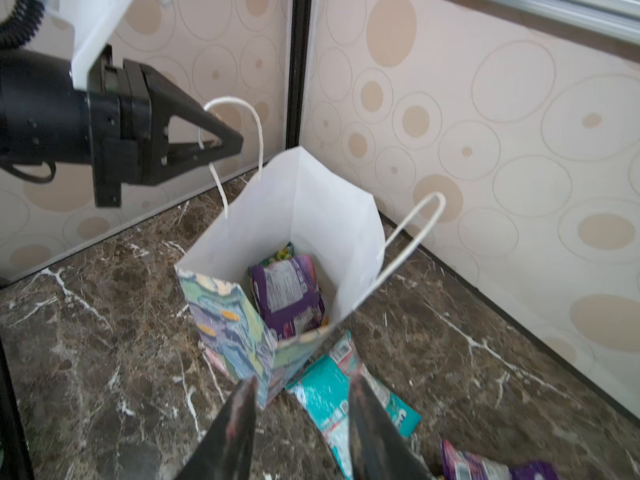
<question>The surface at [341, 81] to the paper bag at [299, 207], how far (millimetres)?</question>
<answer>380 mm</answer>
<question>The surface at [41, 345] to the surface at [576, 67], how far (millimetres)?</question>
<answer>852 mm</answer>
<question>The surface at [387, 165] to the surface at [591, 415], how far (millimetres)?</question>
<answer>548 mm</answer>
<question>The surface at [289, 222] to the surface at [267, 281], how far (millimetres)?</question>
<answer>111 mm</answer>
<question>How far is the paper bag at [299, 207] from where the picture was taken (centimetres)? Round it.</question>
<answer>40 cm</answer>
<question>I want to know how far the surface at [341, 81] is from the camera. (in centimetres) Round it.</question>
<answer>62 cm</answer>
